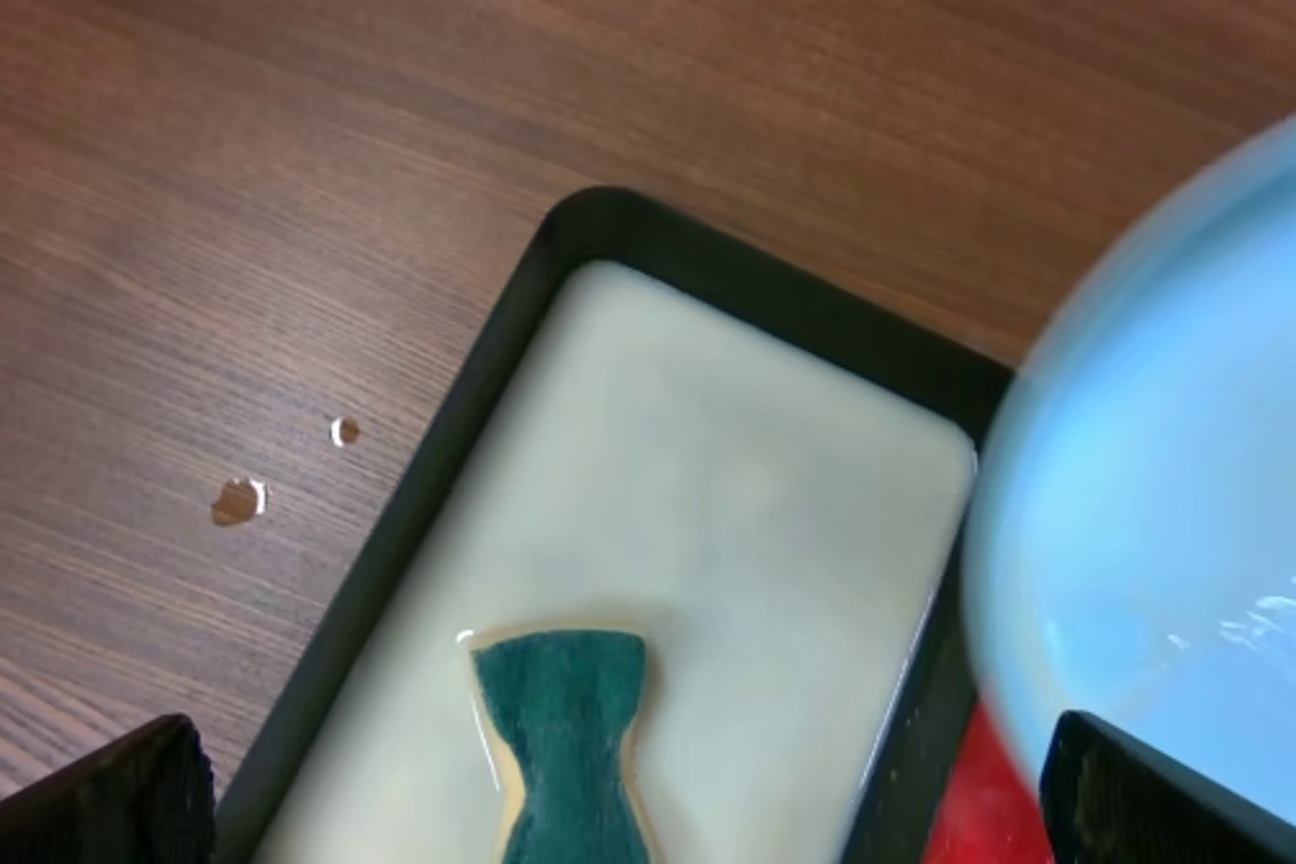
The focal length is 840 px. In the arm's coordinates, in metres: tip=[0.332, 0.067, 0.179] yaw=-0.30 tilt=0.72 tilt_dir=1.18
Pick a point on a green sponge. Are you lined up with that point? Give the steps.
Green sponge: pixel (561, 677)
Going straight down, the gripper lands at: (580, 718)
Offset right in the image ≈ -0.007 m
Offset up in the image ≈ 0.012 m
Image right, in the arm's axes = (cos(yaw), sin(yaw)) = (cos(-0.30), sin(-0.30)) = (0.955, -0.296)
Image up, in the arm's axes = (-sin(yaw), cos(yaw)) = (0.296, 0.955)
Move = offset right * image right + offset up * image up = -0.007 * (0.955, -0.296) + 0.012 * (0.296, 0.955) = (-0.003, 0.014) m
New position = tip + move = (0.332, 0.067) + (-0.003, 0.014) = (0.329, 0.081) m
Length of the move = sqrt((-0.003)^2 + 0.014^2) = 0.014 m
Lined up (within 0.02 m)? 0.014 < 0.02, so yes
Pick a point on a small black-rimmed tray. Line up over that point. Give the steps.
Small black-rimmed tray: pixel (693, 471)
Going straight down, the gripper lands at: (580, 718)
Offset right in the image ≈ 0.039 m
Offset up in the image ≈ 0.085 m
Image right, in the arm's axes = (cos(yaw), sin(yaw)) = (cos(-0.30), sin(-0.30)) = (0.955, -0.296)
Image up, in the arm's axes = (-sin(yaw), cos(yaw)) = (0.296, 0.955)
Move = offset right * image right + offset up * image up = 0.039 * (0.955, -0.296) + 0.085 * (0.296, 0.955) = (0.062, 0.070) m
New position = tip + move = (0.332, 0.067) + (0.062, 0.070) = (0.394, 0.137) m
Length of the move = sqrt(0.062^2 + 0.070^2) = 0.094 m
Lined up already (within 0.02 m)? 0.094 >= 0.02, so no
